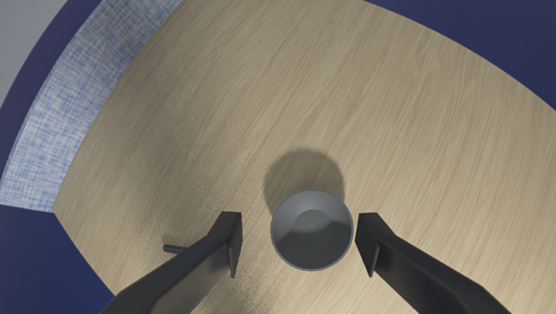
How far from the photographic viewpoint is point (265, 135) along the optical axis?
403 millimetres

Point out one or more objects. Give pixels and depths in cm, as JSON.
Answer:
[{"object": "bowl", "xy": [311, 229], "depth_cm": 35.1}]

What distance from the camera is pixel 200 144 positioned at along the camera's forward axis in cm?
42.0

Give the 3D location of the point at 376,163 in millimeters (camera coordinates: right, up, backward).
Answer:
(141, -9, -361)

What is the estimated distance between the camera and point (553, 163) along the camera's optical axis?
29.2 cm

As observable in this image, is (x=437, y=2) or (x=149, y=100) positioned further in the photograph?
(x=437, y=2)

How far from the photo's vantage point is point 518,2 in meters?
1.321

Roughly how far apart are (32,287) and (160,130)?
2656 millimetres

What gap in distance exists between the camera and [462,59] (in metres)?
0.372

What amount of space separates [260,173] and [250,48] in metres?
0.230

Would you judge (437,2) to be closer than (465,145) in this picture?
No

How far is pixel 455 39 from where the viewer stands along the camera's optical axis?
1349mm

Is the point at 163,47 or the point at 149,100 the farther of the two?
the point at 163,47

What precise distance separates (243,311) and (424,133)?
0.377m

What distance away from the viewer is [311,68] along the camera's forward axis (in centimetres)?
41.8

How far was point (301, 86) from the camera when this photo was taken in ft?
1.353

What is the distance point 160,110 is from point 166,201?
0.169m

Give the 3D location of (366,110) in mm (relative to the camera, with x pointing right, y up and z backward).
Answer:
(134, 71, -383)
